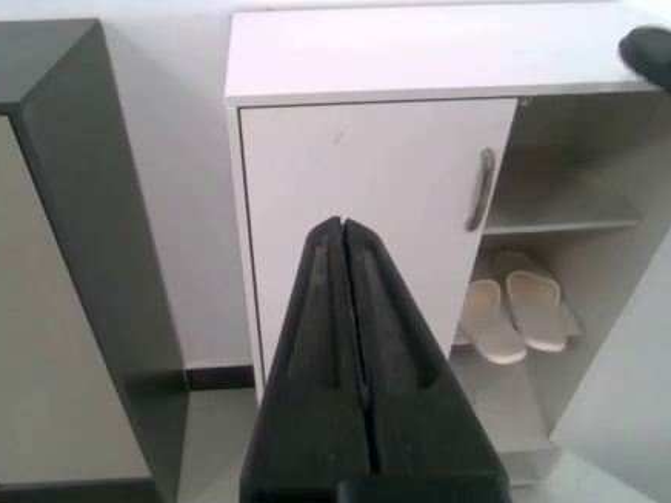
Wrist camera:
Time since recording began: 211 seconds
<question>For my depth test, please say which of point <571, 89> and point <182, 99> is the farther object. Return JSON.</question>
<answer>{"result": "point <182, 99>"}</answer>
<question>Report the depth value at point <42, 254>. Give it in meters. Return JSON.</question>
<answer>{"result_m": 0.466}</answer>
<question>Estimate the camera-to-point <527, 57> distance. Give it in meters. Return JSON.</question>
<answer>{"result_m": 0.487}</answer>
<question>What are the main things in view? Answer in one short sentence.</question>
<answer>A white cabinet with shelves, a pair of slippers, part of a grey cabinet and a black gripper are in view.</answer>
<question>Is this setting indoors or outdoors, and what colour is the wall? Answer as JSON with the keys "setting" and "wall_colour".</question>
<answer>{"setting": "indoors", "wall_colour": "white"}</answer>
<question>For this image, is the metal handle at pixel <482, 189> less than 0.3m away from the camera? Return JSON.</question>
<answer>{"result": false}</answer>
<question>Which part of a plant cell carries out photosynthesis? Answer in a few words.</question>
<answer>The chloroplast</answer>
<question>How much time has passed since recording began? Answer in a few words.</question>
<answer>211 seconds</answer>
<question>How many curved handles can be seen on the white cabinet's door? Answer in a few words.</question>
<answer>One handle</answer>
